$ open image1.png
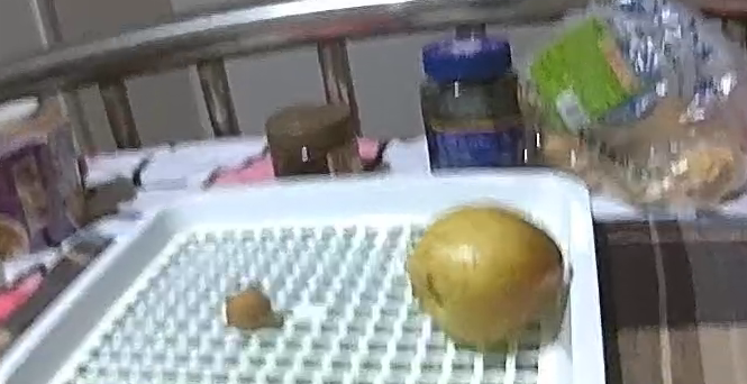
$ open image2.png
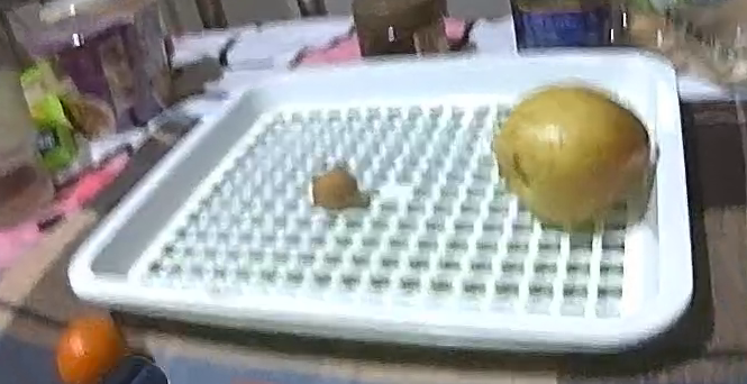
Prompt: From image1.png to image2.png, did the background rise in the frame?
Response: yes

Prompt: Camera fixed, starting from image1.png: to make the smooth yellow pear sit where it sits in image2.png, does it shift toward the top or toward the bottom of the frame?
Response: toward the top

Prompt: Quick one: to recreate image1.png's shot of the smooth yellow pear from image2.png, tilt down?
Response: no

